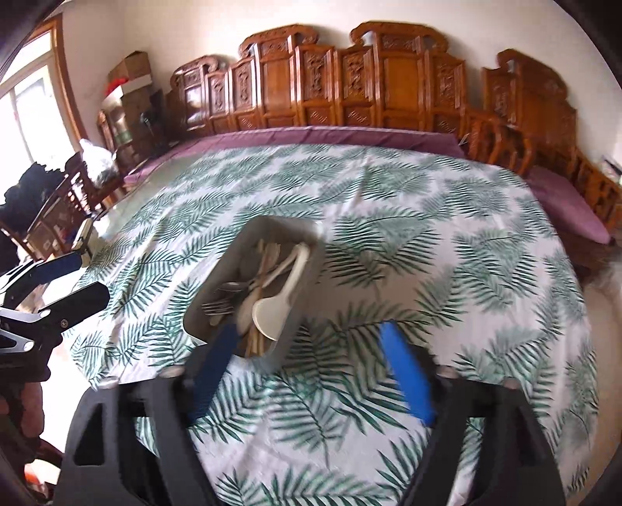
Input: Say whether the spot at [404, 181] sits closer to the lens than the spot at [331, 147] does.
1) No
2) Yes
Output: 2
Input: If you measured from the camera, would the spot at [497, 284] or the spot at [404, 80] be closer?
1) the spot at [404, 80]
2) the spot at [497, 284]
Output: 2
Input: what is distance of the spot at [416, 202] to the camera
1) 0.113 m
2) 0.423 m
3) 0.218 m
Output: 2
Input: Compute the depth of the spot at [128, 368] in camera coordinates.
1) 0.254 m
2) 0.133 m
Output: 1
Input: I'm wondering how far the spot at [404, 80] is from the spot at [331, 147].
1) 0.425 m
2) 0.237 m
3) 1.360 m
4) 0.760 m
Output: 4
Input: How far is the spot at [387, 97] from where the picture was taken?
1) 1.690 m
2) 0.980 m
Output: 2
